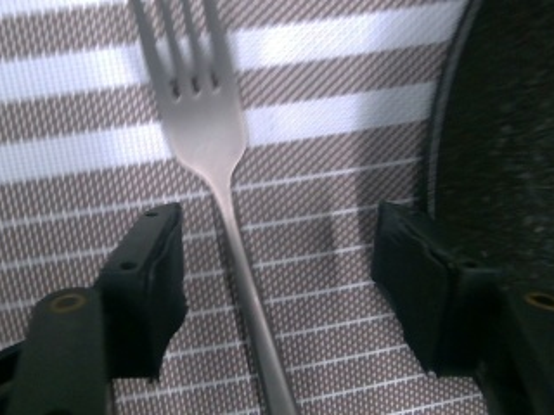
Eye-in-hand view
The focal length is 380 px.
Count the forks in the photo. One fork
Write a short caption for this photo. Gripper over a fork on striped fabric
How far is the striped placemat seen at [35, 130] away from the dark plate seen at [535, 147] in centimetres? A rough figure will do. Don't use digits. Fifteen centimetres
Guess how far the striped placemat seen at [35, 130] is from the lens. Report lengths in centimetres. A rough figure will do. Don't use digits. Eleven centimetres
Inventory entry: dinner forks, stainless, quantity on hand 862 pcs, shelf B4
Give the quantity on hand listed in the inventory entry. 862 pcs
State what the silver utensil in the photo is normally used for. It is used for picking up and eating food.
Checking: how far is pixel [173, 230] from my camera right now in centimetres? A rough figure will do. Don't use digits. Eight centimetres
